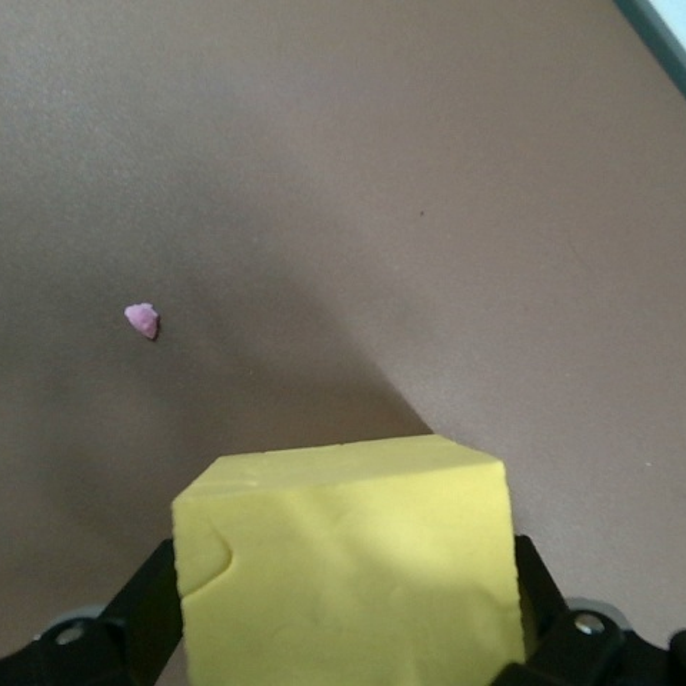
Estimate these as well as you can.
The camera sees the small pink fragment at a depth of 15.5 cm.
